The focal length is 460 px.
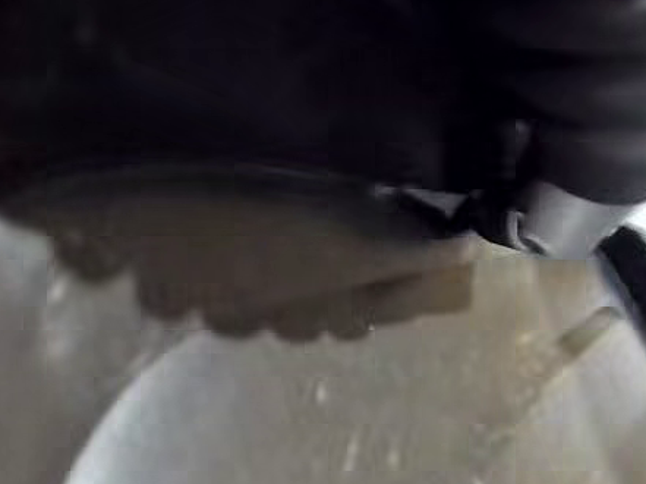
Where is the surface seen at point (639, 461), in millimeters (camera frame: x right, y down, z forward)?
(107, 74, 153)

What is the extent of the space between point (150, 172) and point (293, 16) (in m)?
0.042

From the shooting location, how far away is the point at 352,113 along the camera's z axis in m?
0.098

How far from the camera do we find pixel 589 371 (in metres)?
0.149

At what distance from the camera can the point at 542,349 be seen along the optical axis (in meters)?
0.139

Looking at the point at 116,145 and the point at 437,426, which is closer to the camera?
the point at 116,145

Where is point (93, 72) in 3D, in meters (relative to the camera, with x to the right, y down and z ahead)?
(-0.040, -0.030, 0.082)

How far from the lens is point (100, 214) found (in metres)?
0.091

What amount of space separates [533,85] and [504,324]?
0.248ft

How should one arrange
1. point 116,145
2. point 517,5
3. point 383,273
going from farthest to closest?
1. point 383,273
2. point 116,145
3. point 517,5

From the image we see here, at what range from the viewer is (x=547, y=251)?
0.107 meters

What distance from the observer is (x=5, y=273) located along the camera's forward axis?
0.086m

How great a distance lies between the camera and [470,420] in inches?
4.78

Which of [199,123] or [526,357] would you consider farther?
[526,357]

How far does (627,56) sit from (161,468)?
0.105m

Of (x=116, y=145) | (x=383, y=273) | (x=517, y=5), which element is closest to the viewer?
(x=517, y=5)

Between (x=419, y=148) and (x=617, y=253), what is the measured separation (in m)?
0.062

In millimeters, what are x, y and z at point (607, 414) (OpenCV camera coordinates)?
(94, 57, 149)

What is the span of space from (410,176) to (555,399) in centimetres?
8.6

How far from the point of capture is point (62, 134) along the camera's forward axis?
0.086 metres

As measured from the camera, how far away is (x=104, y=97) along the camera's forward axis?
0.085 metres

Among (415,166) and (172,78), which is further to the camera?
(415,166)

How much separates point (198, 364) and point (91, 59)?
0.060m
